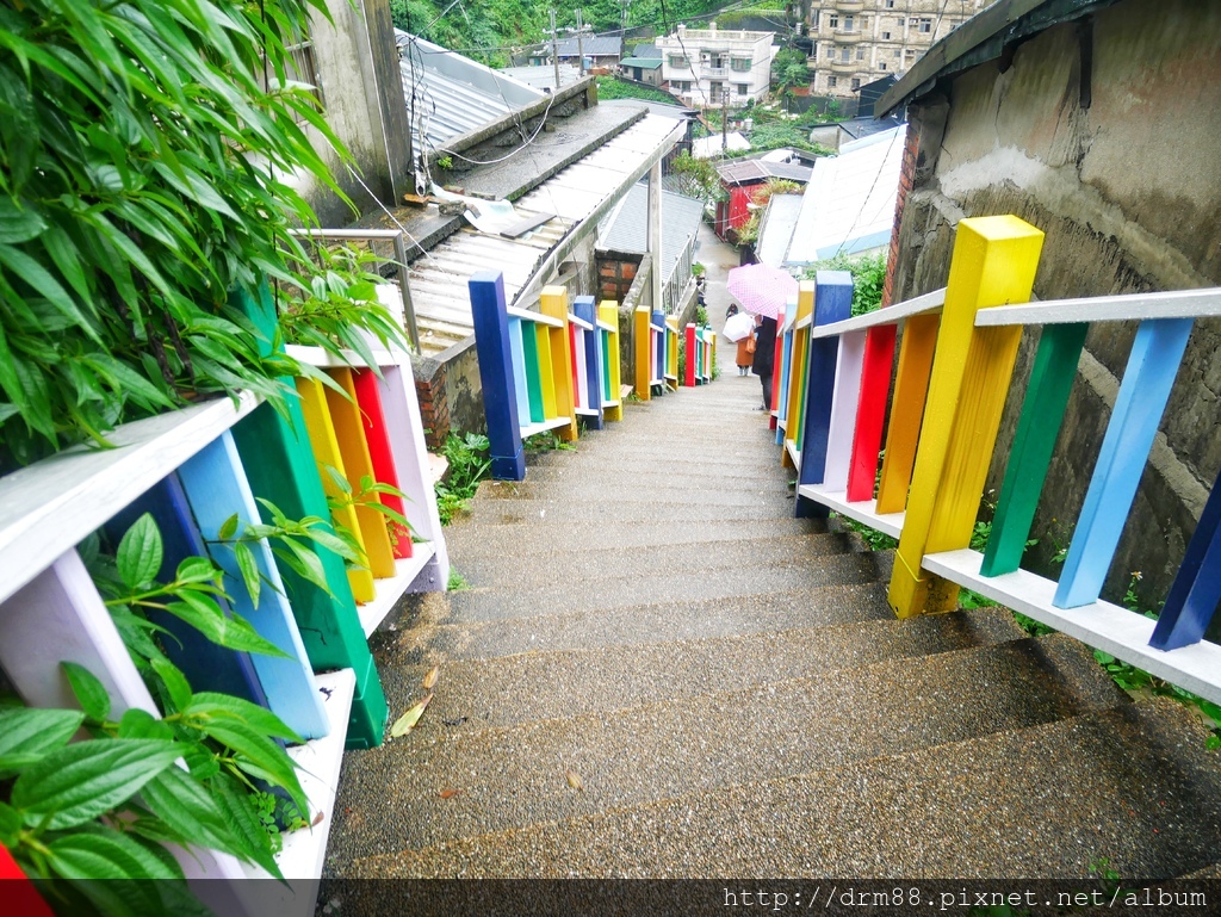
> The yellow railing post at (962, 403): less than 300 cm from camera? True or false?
true
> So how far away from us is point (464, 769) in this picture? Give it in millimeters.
1655 mm
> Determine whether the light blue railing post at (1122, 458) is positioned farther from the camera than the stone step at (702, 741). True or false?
false
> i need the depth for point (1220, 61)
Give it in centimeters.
191.3 cm
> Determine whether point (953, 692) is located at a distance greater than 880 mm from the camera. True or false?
true
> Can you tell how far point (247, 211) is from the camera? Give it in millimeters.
1351 mm
